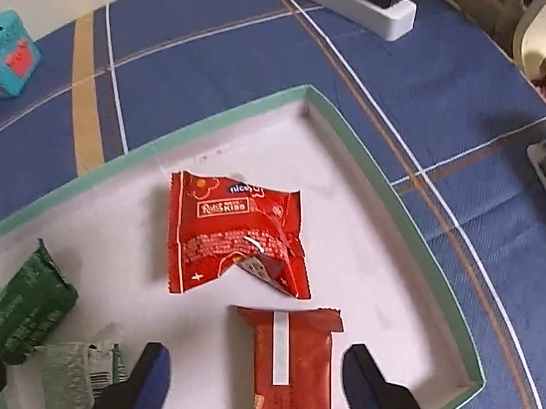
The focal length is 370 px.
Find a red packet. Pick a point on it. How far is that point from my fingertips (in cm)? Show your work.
Where the fingertips would meet: pixel (254, 353), depth ≈ 12.9 cm
Red packet: pixel (223, 222), depth ≈ 19.6 cm
Ahead = object depth - fingertip depth = 19.6 - 12.9 = 6.7 cm
Right of the fingertips ≈ -1.6 cm
Down from the fingertips ≈ -5.2 cm
Distance = √(ahead² + right² + down²) = √(6.7² + (-1.6)² + (-5.2)²) = 8.6 cm
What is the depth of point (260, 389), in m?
0.18
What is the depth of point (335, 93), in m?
0.28
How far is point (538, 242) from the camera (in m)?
0.22
